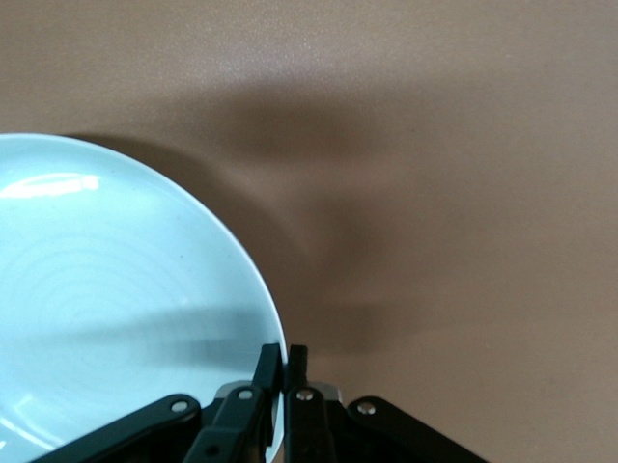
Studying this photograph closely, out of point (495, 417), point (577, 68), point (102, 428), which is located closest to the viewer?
point (102, 428)

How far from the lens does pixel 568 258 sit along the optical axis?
179 millimetres

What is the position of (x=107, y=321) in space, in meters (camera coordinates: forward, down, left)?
(0.174, 0.042, 0.095)

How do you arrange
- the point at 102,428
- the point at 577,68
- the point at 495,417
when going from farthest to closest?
the point at 495,417
the point at 577,68
the point at 102,428

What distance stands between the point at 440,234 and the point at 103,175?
0.147 metres

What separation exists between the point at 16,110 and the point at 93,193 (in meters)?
0.044

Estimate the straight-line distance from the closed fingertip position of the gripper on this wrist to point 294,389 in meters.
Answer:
0.044

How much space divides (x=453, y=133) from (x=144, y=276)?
0.485 feet

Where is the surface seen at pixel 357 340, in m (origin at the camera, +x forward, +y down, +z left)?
(0.189, 0.054, -0.023)

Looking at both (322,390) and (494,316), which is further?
(494,316)

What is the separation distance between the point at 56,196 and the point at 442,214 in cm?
16.5

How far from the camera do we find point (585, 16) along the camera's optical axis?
0.475ft

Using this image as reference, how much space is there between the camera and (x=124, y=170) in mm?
146

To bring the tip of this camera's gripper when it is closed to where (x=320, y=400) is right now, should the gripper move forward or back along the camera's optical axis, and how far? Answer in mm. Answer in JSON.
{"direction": "back", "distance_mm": 48}

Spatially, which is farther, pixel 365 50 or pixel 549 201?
pixel 549 201

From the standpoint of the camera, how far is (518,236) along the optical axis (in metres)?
0.174

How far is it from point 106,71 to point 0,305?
0.118 m

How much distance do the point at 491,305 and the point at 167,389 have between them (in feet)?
0.544

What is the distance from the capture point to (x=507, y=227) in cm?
17.2

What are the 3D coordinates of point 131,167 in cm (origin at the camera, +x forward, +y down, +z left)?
(14.4, -2.5, 6.9)

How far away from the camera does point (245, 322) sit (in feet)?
0.547

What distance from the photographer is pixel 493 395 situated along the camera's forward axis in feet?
0.668

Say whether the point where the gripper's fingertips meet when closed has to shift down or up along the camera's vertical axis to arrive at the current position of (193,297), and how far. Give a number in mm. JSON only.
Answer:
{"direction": "up", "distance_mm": 31}

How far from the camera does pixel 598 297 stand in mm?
186

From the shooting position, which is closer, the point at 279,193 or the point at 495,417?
the point at 279,193

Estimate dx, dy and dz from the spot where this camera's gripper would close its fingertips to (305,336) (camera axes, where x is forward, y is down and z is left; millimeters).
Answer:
(24, -8, -8)

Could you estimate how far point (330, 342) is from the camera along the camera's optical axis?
0.622ft
